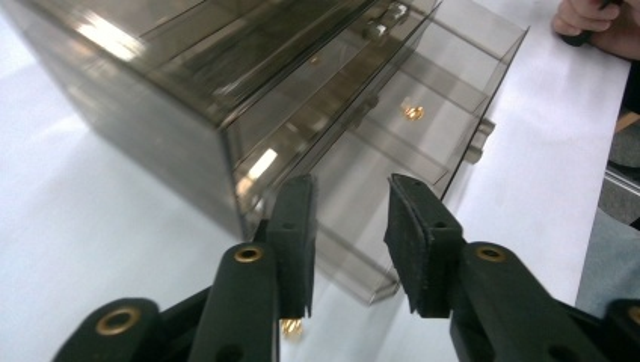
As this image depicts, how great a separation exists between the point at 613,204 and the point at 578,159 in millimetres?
1045

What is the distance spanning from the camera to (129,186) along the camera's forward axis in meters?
0.20

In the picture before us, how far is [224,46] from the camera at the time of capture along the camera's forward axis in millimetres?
117

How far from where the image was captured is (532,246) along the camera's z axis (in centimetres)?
21.1

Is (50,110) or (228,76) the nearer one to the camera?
(228,76)

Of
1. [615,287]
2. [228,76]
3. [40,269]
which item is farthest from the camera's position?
[615,287]

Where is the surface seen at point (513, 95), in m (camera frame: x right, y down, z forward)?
(0.171, -0.074, 0.283)

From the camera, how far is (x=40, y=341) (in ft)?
0.50

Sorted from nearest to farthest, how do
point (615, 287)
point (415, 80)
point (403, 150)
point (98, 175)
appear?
point (98, 175) → point (403, 150) → point (415, 80) → point (615, 287)

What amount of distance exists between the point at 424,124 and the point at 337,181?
9.0 cm

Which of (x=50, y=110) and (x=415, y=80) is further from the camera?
(x=415, y=80)

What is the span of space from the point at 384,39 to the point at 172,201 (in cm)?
14.9

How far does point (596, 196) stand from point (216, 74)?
27.8 centimetres

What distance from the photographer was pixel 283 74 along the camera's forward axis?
0.380 feet

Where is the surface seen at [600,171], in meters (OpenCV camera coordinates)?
(0.221, -0.007, 0.254)

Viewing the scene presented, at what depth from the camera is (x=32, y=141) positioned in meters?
0.20

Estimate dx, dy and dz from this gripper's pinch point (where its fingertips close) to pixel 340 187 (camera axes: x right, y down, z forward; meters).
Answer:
(0.003, -0.002, 0.099)

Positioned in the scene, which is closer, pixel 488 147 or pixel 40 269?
pixel 40 269

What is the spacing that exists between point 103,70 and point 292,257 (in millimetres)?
107

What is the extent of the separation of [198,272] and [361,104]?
6.28 inches

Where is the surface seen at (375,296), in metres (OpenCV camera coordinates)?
(0.025, 0.052, 0.147)

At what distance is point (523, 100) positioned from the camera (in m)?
0.28

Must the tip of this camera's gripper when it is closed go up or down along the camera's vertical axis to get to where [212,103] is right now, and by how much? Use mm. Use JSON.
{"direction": "up", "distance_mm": 31}

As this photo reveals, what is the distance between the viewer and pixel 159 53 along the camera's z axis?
0.368ft

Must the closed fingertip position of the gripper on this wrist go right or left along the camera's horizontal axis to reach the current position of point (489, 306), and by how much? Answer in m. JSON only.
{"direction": "right", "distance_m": 0.019}

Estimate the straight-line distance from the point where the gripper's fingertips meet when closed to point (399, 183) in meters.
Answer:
0.02

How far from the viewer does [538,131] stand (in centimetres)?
26.5
